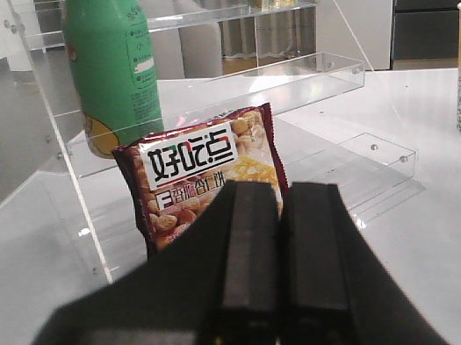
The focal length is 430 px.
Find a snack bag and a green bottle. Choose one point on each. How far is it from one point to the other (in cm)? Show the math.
Snack bag: pixel (174, 169), depth ≈ 34.3 cm
Green bottle: pixel (104, 20), depth ≈ 32.8 cm
Gap in the image plane ≈ 12.5 cm
Depth gap = 34.3 − 32.8 = 1.5 cm
Total distance = √(gap in the image plane² + depth gap²) = √(12.5² + 1.5²) = 12.6 cm
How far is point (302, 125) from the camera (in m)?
0.670
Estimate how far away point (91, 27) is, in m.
0.328
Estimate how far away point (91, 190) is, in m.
0.517
